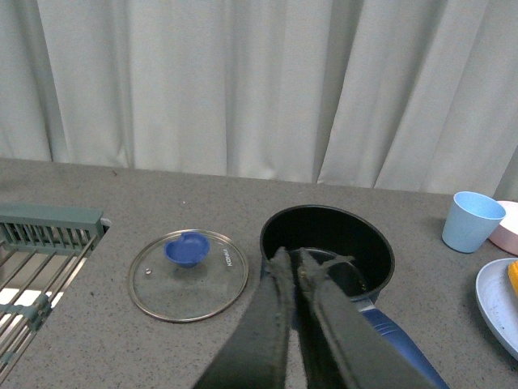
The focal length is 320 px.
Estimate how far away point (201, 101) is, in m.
0.624
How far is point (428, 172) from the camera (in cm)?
69.9
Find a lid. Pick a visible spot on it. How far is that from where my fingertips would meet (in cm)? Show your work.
Where the fingertips would meet: pixel (291, 258), depth ≈ 10.2 cm
Lid: pixel (180, 284), depth ≈ 45.8 cm
Ahead = object depth − fingertip depth = 45.8 − 10.2 = 35.6 cm
Right of the fingertips ≈ -12.1 cm
Down from the fingertips ≈ 10.2 cm
Total distance = √(ahead² + right² + down²) = √(35.6² + (-12.1)² + 10.2²) = 39.0 cm
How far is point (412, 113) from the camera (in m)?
0.603
